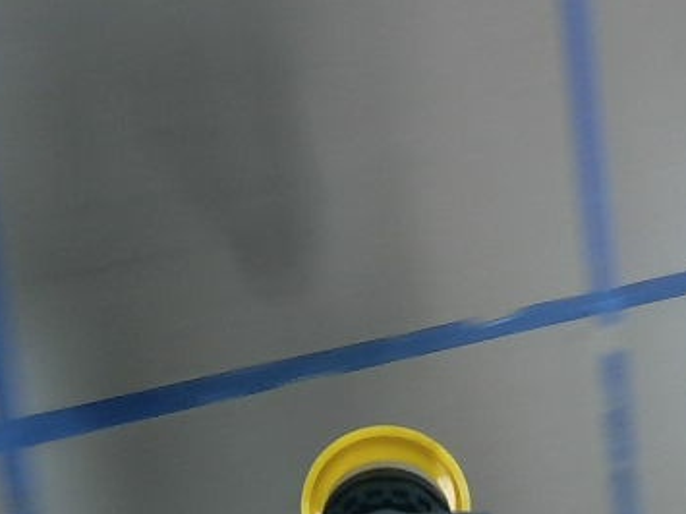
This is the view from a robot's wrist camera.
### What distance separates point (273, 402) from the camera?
304 millimetres

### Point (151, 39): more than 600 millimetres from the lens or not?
No

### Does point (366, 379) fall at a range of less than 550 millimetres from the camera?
Yes

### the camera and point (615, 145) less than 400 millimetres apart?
Yes

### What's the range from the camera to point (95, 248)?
287 millimetres

